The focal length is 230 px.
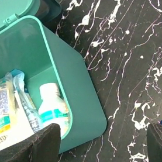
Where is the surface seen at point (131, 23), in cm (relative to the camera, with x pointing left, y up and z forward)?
(-8.0, 9.2, 36.6)

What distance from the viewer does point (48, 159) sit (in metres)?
0.12

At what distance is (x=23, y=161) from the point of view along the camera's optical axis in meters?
0.09

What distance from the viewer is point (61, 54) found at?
0.971 ft

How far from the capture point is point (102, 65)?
373mm

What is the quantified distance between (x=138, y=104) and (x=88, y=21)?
0.550 feet

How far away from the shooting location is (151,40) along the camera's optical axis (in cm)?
34.5

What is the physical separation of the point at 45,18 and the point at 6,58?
10.8cm

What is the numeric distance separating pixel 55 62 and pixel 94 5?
0.18 meters

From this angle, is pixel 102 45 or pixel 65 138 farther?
pixel 102 45

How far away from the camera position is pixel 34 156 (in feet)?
0.33

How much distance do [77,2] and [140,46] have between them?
14.4 centimetres

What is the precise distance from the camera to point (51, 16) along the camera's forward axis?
42.1 centimetres

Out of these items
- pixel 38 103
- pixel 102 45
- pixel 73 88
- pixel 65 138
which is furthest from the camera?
pixel 38 103

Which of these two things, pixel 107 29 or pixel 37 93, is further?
pixel 37 93

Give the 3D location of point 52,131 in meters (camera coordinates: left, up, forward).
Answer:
(0.016, -0.028, 0.131)

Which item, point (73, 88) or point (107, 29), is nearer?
point (73, 88)

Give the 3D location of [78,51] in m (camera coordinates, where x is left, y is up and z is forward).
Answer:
(0.004, 0.050, 0.398)

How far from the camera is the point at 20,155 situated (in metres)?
0.09

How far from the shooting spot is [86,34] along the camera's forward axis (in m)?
0.40

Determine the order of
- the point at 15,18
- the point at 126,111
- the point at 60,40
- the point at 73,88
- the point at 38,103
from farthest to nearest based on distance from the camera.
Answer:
the point at 38,103 > the point at 126,111 > the point at 60,40 > the point at 15,18 > the point at 73,88

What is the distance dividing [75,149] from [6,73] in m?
0.17

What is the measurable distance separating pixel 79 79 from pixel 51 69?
109 mm
